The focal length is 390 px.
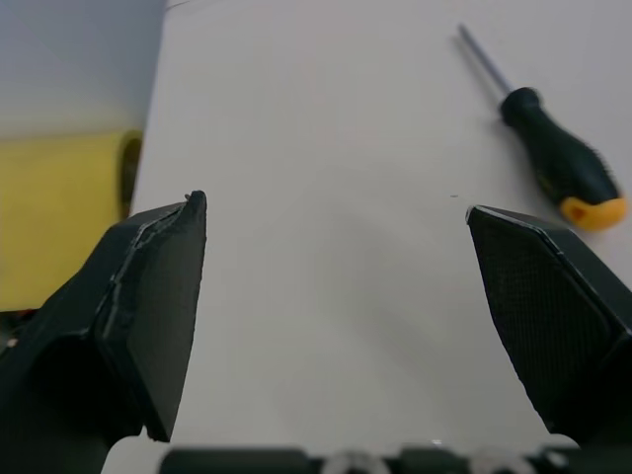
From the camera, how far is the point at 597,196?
0.173m

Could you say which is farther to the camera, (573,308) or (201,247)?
(201,247)

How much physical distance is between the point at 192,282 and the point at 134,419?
30mm

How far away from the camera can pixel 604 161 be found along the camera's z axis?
18.9 centimetres

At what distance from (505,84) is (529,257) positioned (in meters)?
0.197

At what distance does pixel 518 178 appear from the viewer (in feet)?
0.650

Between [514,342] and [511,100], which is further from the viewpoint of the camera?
[511,100]

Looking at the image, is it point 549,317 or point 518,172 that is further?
point 518,172

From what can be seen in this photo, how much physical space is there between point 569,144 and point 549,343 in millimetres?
161

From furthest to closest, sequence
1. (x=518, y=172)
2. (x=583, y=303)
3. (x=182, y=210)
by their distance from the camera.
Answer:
1. (x=518, y=172)
2. (x=182, y=210)
3. (x=583, y=303)

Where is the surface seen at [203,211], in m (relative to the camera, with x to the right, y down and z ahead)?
(-0.028, -0.006, 0.098)

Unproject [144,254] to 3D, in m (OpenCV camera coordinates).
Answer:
(-0.028, 0.003, 0.063)

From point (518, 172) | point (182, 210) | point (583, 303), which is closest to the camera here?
point (583, 303)

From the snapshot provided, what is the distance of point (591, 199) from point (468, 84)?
0.350ft

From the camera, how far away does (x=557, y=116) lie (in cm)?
20.9

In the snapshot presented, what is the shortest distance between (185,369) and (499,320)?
67mm

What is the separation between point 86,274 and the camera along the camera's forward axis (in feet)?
0.197

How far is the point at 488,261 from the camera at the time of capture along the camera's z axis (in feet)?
0.295

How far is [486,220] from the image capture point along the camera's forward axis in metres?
0.091

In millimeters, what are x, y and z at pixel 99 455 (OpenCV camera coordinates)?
(-35, 35, 61)

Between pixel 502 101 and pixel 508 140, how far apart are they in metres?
0.028

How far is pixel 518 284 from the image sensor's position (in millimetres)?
76

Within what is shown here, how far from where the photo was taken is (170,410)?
0.068 m
